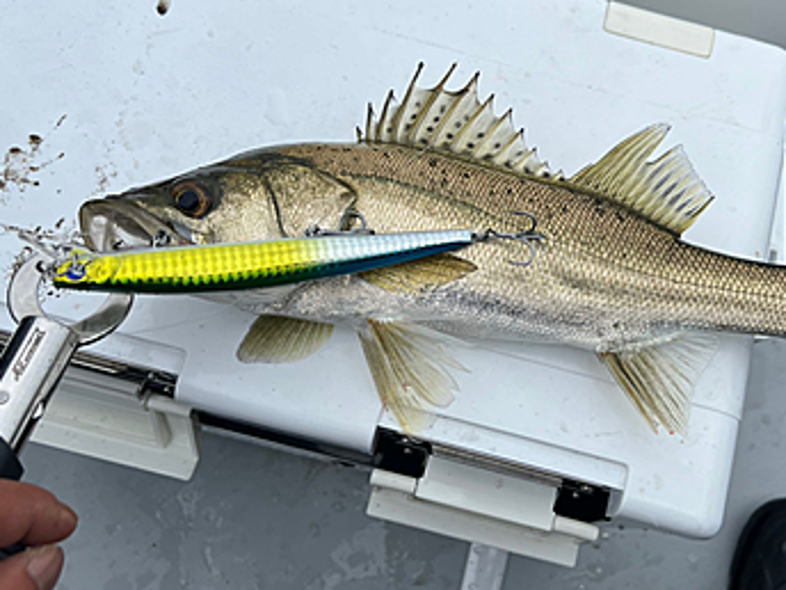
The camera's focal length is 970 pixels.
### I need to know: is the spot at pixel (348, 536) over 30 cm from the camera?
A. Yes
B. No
A

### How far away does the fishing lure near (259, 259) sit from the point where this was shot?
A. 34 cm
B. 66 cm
A

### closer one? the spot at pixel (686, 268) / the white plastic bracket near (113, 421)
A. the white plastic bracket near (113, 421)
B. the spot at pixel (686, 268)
B

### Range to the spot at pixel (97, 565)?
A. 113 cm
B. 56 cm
B

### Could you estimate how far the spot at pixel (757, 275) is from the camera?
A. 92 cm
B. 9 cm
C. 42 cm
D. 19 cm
C

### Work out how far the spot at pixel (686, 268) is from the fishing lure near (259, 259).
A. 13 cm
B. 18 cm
B

